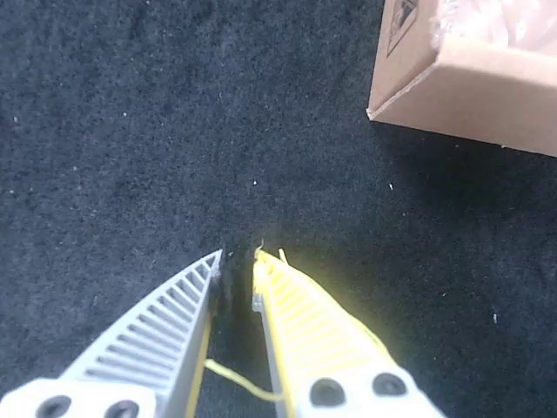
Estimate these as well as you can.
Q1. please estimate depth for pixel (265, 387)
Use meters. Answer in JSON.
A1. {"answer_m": 0.133}

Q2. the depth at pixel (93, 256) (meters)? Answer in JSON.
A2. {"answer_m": 0.133}

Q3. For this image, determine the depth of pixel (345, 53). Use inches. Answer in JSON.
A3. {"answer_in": 5.6}

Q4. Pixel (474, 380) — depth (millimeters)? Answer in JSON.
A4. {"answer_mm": 135}

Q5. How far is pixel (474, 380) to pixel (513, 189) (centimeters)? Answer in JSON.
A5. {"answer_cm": 6.7}

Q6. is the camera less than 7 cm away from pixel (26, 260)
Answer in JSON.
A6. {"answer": false}

